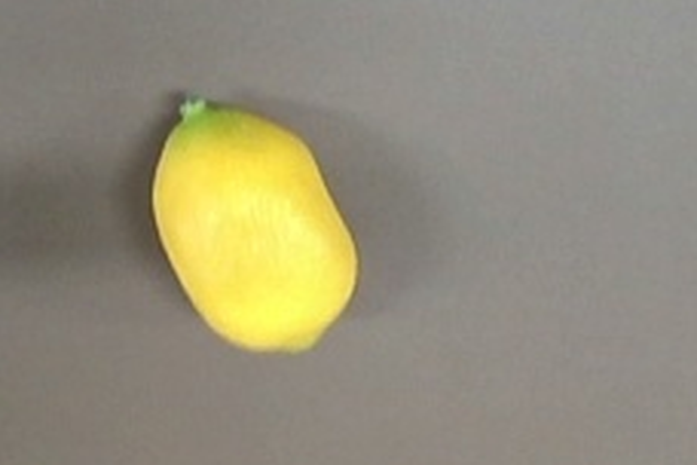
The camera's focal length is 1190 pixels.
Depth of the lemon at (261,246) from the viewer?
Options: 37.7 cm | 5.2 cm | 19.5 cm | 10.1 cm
37.7 cm
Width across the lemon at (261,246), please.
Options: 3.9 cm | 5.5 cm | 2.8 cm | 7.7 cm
5.5 cm
